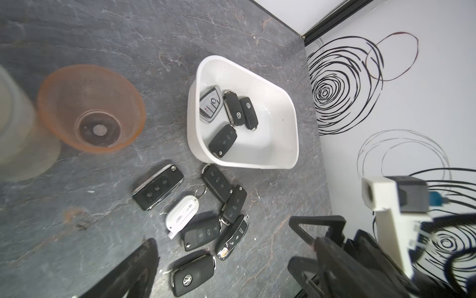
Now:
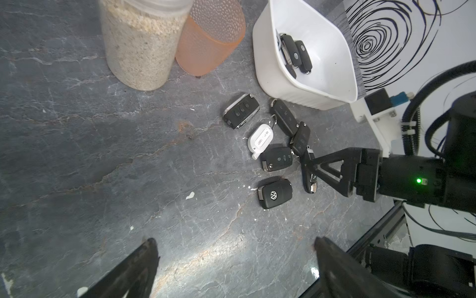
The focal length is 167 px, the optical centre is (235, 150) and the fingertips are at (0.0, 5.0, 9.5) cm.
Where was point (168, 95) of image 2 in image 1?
[56, 179]
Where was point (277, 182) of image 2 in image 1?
[196, 261]
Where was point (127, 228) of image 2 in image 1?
out of view
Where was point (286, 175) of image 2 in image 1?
[211, 247]
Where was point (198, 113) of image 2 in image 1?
[98, 195]
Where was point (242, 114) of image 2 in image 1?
[156, 193]
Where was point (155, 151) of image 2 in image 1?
[22, 256]
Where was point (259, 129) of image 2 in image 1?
[181, 203]
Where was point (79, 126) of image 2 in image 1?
out of view
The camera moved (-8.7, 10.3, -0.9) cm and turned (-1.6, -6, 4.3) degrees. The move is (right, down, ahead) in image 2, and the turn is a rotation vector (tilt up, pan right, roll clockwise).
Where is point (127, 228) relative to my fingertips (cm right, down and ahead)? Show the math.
In image 1: out of view, so can't triangulate
Estimated depth ≈ 16.6 cm
Right of the camera ≈ -10.8 cm
Down from the camera ≈ 7.3 cm
Offset = (right, down, depth) - fingertips = (-10.8, 7.3, 16.6) - (0.0, 5.0, 9.5) = (-10.8, 2.3, 7.1) cm
Between the fingers? no
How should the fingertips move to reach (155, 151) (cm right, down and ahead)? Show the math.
In image 1: (22, 256)
Lens distortion: small
Corrected for the turn = (22, 256) rotated by (1.6, 6, -4.3) degrees = (72, 251)
Shift in y = 251 - 151 = 100 px
Pixels from centre = 251 - 150 = 101 px
Depth = (focal length · move down - pixels from centre · move ahead) / shift = (167 · 10.3 - 101 · (-0.9)) / 100 = (1720.1 - (-90.9)) / 100 = 1811 / 100 = 18.1 cm
Right of the camera = (x - centre x) · depth / focal length = (155 - 235) · 18.1 / 167 = -8.7 cm
Down from the camera = (y - centre y) · depth / focal length = (151 - 150) · 18.1 / 167 = 0.1 cm
Offset = (right, down, depth) - fingertips = (-8.7, 0.1, 18.1) - (0.0, 5.0, 9.5) = (-8.7, -4.9, 8.6) cm
Between the fingers? no
